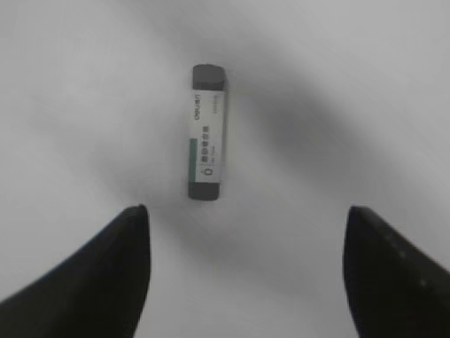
fingertip offset to the eraser at pixel <210, 77> (cm) = left by 1.6, up by 1.8, forward by 10.2
